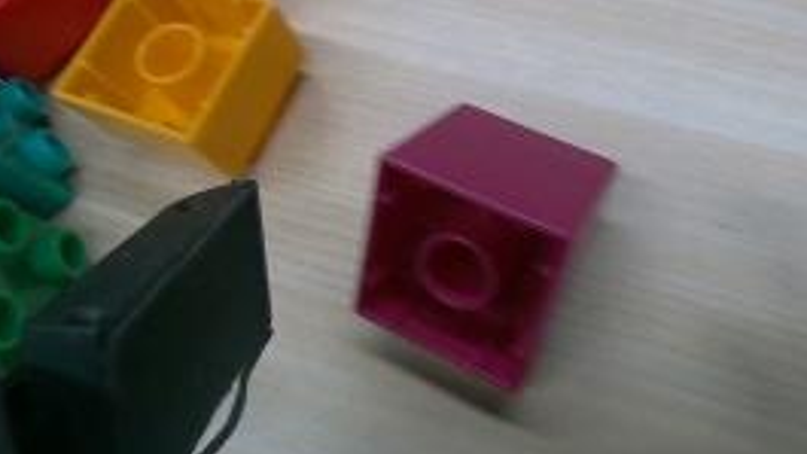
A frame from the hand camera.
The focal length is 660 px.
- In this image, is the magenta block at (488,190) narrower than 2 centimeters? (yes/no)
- no
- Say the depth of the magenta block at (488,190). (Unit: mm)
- Looks like 102 millimeters.
